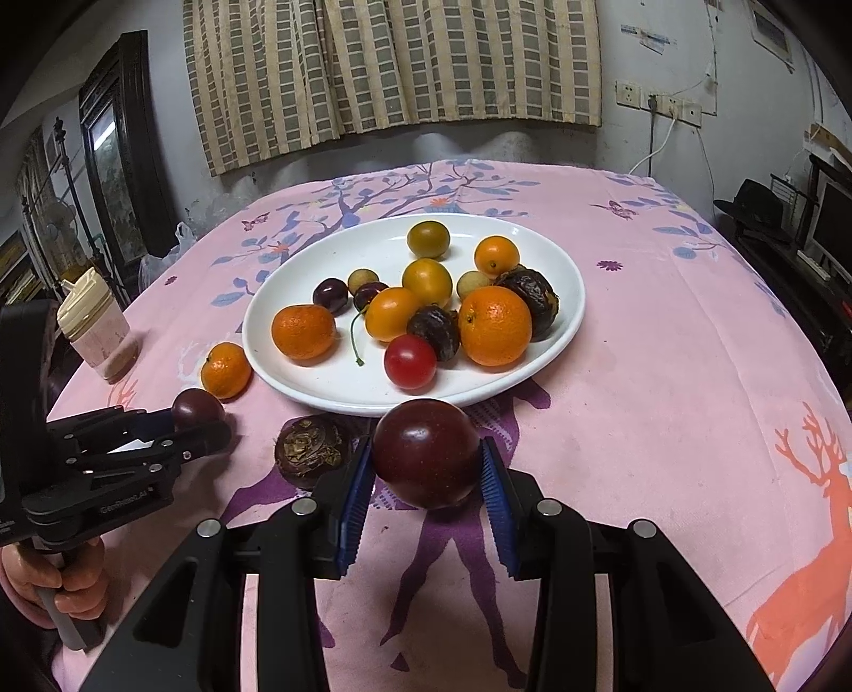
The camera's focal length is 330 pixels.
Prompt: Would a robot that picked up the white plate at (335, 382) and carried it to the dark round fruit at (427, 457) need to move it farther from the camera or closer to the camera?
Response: closer

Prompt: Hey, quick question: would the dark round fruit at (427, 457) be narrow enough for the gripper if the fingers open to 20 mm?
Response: no

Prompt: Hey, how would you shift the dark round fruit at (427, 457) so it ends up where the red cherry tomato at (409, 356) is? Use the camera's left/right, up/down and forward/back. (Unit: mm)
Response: left 9, up 33, forward 72

